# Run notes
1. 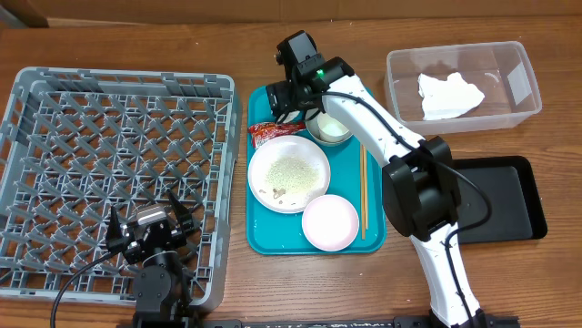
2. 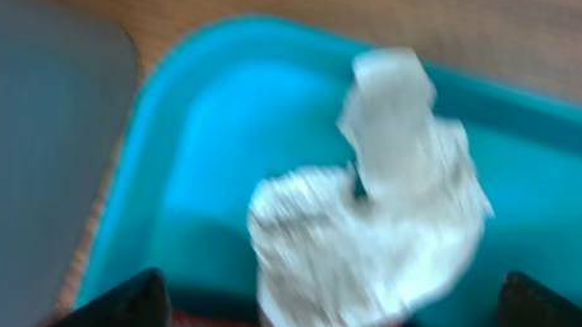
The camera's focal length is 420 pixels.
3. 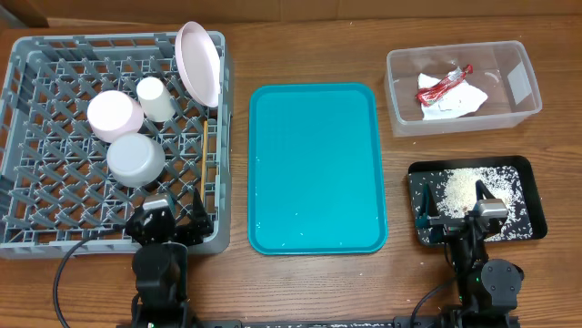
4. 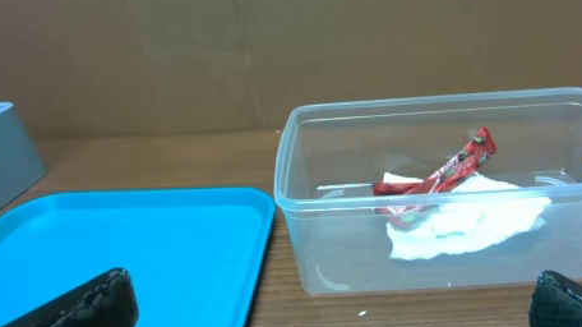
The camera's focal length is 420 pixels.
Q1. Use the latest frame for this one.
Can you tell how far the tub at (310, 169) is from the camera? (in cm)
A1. Approximately 46.6 centimeters

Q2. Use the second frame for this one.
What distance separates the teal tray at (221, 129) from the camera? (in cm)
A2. Approximately 17.7 centimeters

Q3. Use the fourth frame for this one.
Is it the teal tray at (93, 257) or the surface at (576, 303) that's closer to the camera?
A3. The surface at (576, 303)

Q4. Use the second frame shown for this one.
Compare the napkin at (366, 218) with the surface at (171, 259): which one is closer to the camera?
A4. The napkin at (366, 218)

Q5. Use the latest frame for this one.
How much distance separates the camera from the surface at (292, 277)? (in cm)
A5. Approximately 36.4 centimeters

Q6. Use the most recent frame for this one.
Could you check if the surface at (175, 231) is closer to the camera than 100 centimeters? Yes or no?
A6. Yes

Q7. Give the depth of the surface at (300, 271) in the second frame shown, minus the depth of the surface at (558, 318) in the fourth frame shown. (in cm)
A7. 5.5 centimeters

